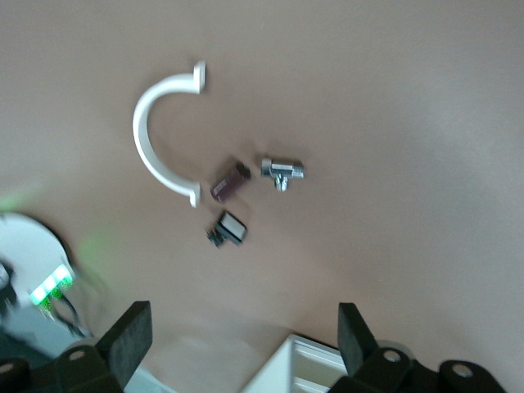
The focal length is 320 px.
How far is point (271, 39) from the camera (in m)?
0.36
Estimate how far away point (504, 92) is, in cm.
35.3
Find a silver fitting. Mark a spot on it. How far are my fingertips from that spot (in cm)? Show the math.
Where the fingertips would meet: at (244, 320), depth: about 16.4 cm
Silver fitting: at (281, 169), depth: about 42.9 cm
Ahead = object depth - fingertip depth = 42.9 - 16.4 = 26.5 cm
Right of the fingertips: about 3.3 cm
Down from the fingertips: about -10.3 cm
Total distance = sqrt(ahead^2 + right^2 + down^2) = sqrt(26.5^2 + 3.3^2 + (-10.3)^2) = 28.6 cm
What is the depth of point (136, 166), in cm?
48.3
